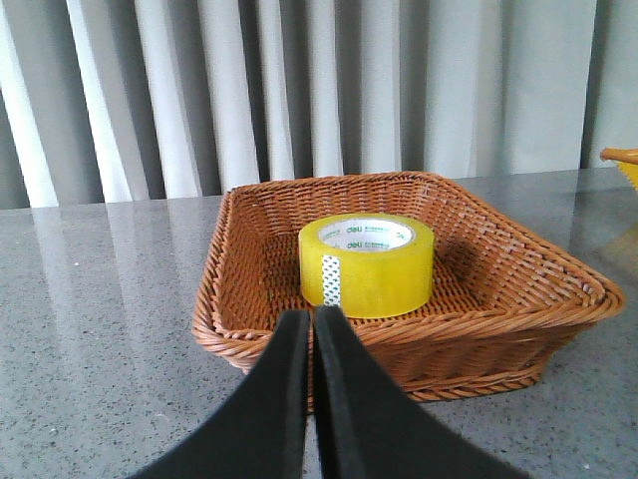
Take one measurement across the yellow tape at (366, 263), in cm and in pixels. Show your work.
Real span ~ 10.3 cm
Edge pixels: (299, 265), (433, 265)
Span in pixels = 433 - 299 = 134 px
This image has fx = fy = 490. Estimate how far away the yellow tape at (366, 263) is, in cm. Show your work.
Depth = focal length * real span / span in pixels = 490 * 10.3 / 134 = 37.7 cm
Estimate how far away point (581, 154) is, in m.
0.786
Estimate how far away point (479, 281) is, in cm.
39.1
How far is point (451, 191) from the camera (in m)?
0.491
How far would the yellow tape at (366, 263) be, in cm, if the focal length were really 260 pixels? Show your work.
Depth = focal length * real span / span in pixels = 260 * 10.3 / 134 = 20.0 cm
